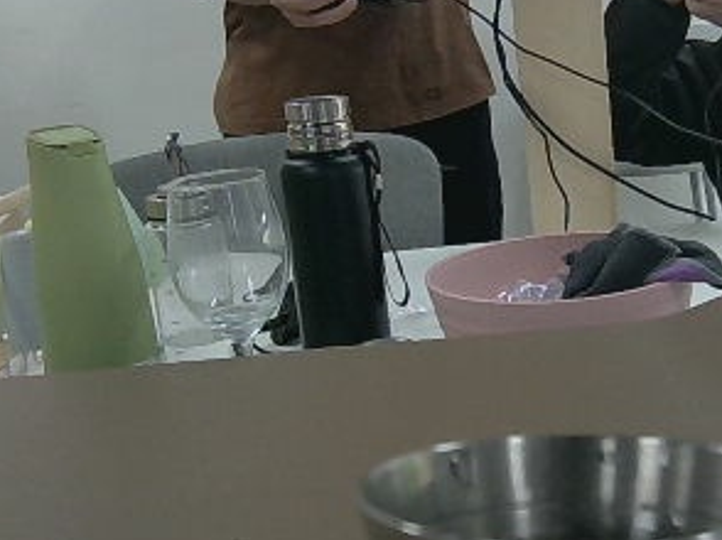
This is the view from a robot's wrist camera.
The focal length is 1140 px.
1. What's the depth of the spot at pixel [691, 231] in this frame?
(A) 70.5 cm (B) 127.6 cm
(B)
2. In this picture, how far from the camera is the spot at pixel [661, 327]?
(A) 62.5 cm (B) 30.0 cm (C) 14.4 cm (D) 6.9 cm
(A)
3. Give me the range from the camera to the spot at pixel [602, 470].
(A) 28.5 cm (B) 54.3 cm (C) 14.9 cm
(C)
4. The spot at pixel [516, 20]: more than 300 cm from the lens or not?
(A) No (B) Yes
(A)
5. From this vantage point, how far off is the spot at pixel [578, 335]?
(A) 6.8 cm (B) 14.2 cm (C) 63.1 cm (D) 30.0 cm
(C)
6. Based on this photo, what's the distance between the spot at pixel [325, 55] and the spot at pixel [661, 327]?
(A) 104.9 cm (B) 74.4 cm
(A)
